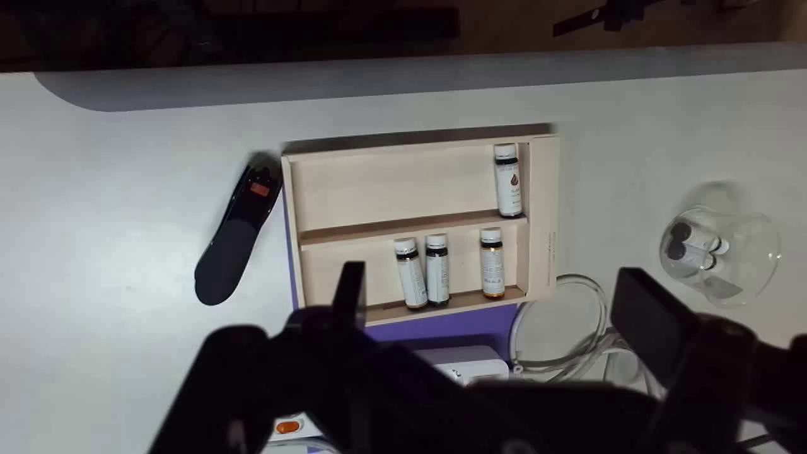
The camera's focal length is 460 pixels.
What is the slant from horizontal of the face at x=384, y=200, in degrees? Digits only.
1

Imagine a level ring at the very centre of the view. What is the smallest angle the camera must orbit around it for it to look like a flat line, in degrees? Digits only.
70

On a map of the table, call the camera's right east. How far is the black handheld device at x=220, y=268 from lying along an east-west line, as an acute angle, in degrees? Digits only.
61

